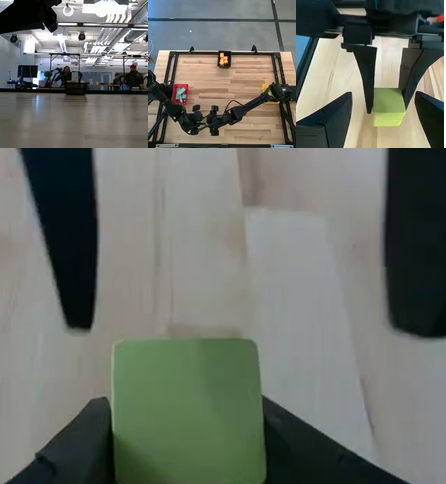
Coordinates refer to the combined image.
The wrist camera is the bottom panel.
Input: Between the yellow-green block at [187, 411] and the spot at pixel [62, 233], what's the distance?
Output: about 4.3 centimeters
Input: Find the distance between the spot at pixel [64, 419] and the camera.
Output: about 15.8 centimeters
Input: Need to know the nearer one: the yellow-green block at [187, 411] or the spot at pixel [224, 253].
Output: the yellow-green block at [187, 411]
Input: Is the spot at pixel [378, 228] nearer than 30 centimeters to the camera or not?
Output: yes
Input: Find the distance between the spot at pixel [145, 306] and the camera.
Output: about 19.1 centimeters
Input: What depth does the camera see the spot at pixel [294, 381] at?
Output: about 19.3 centimeters
